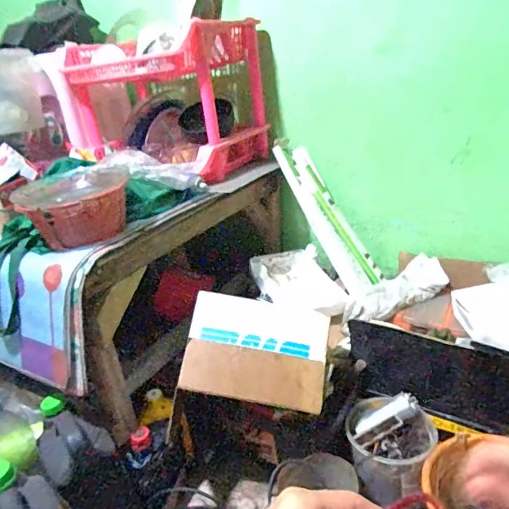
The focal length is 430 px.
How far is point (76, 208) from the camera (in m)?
0.769
